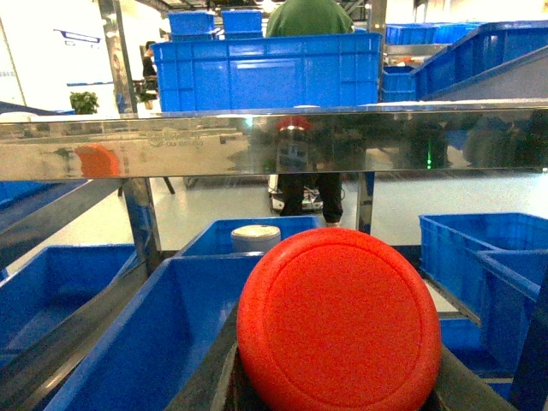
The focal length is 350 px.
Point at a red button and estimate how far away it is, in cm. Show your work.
Position in the image: (338, 317)
Opposite edges: (237, 319), (438, 319)
Size in pixels = 438 - 237 = 201 px
True size ≈ 3.9 cm
Distance = focal length * true size / size in pixels = 350 * 3.9 / 201 = 6.8 cm
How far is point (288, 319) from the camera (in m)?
0.063
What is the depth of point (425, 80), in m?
0.853
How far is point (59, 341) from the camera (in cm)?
61.9
